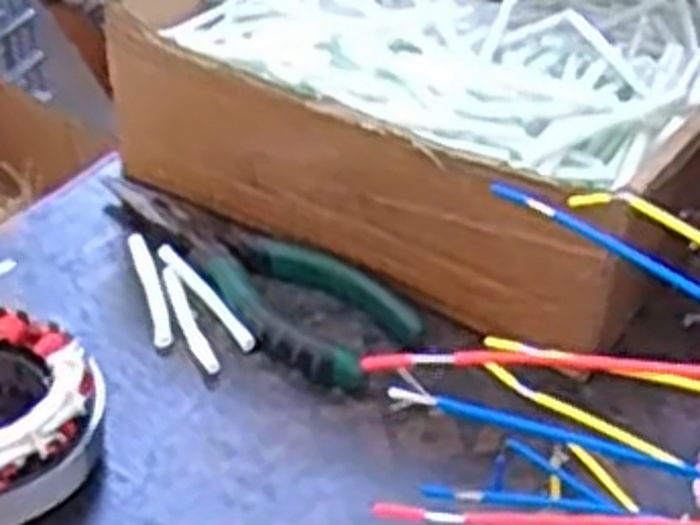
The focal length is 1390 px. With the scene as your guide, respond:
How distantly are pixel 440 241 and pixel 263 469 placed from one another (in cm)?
11.2

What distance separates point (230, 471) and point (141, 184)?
16.0cm

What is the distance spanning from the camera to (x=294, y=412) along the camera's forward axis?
520mm

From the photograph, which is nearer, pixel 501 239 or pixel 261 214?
pixel 501 239

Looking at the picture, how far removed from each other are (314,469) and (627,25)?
1.060ft

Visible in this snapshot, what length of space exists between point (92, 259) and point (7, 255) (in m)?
0.034

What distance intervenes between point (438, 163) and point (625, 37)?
0.231 m

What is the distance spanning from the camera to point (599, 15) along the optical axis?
722 millimetres

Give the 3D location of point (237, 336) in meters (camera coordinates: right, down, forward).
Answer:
(-0.043, 0.029, 0.544)

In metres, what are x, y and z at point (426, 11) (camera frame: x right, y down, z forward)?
(0.033, -0.110, 0.605)

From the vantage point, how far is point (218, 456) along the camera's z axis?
1.637 feet

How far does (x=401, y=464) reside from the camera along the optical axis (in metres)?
0.500

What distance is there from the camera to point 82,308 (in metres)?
0.560

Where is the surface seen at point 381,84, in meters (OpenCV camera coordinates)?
(0.013, -0.072, 0.564)

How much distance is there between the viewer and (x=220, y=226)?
58.4 centimetres

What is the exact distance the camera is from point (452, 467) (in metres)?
0.500

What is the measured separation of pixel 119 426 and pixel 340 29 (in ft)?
0.633

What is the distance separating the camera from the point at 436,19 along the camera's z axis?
60.7cm

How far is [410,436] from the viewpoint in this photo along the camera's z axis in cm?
51.0
